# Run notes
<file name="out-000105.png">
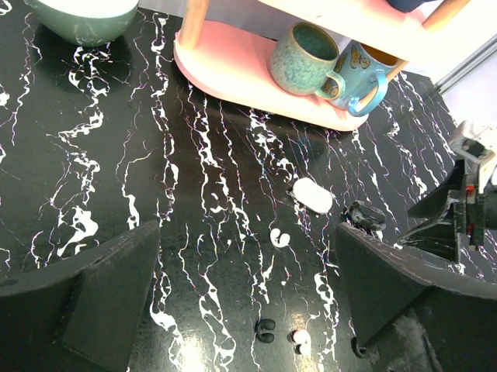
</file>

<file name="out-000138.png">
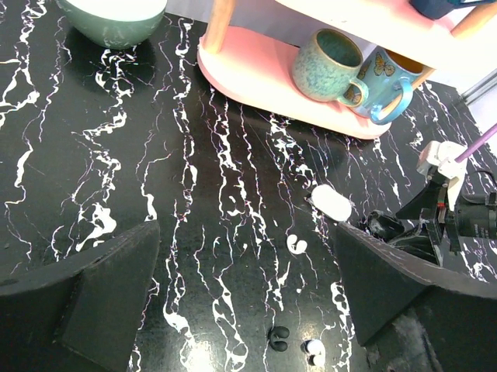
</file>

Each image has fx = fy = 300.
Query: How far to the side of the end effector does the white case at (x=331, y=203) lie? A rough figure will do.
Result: 12cm to the right
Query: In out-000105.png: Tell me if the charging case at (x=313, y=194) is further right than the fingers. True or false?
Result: True
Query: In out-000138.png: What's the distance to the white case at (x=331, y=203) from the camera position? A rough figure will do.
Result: 46cm
